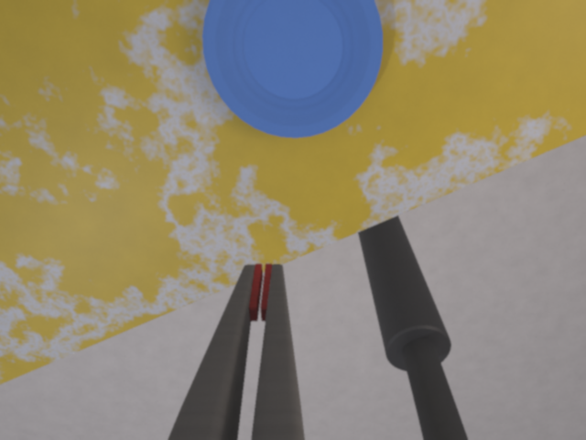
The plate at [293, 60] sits 38.7cm from the camera.
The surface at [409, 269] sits 64.1cm from the camera.
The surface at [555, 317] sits 156.6cm from the camera.
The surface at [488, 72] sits 39.2cm from the camera.
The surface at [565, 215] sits 134.1cm from the camera.
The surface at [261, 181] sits 45.4cm from the camera.
